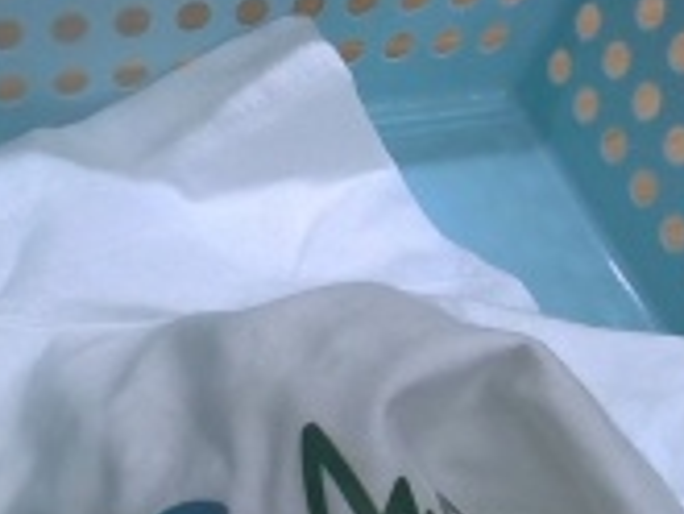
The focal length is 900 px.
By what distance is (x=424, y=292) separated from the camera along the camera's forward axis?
226mm

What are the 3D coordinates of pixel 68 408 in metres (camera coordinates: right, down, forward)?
(-0.046, 0.025, 0.145)

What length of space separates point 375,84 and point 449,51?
0.88 inches

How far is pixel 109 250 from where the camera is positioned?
7.80 inches

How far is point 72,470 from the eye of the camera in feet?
0.444

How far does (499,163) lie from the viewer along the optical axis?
0.873 feet

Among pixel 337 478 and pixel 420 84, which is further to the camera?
pixel 420 84

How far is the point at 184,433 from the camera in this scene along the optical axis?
12.9 centimetres

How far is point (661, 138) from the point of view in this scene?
0.775ft

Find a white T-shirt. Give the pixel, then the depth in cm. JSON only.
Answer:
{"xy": [259, 458], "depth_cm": 11.9}

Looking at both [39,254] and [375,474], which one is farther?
[39,254]

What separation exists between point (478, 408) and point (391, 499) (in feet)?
0.068

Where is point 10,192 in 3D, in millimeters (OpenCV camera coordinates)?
(-75, -15, 198)

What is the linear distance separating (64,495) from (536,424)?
0.072 metres

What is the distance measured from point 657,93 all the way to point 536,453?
5.27 inches

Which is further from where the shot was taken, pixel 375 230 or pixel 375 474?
pixel 375 230

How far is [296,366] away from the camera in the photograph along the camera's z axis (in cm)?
12.5

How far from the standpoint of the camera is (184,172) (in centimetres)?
22.2
